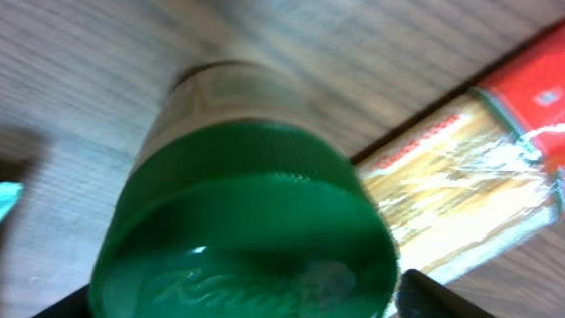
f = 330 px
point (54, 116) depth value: 0.125 meters.
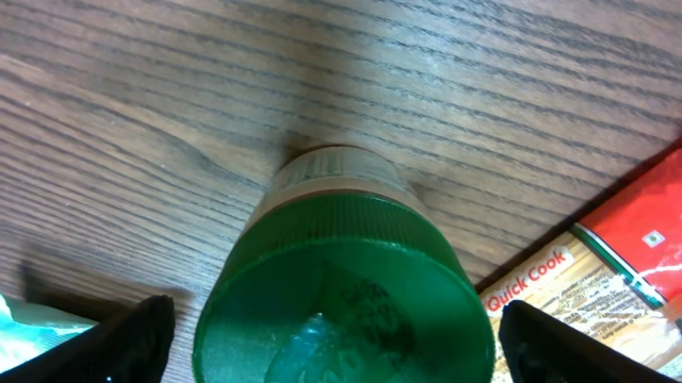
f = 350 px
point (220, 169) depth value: 0.147 meters.
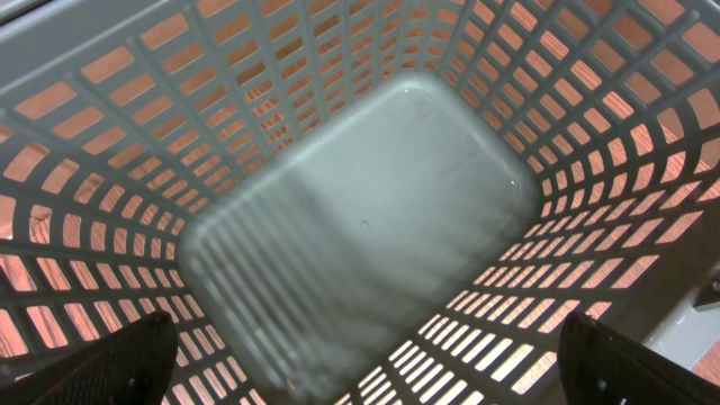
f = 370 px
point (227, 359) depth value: 0.332 meters.
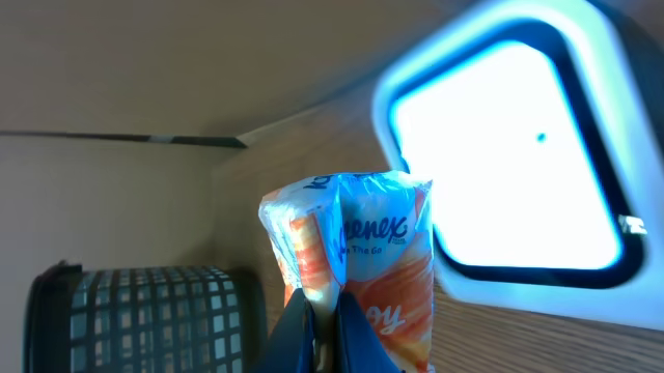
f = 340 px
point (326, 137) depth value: 0.357 meters.
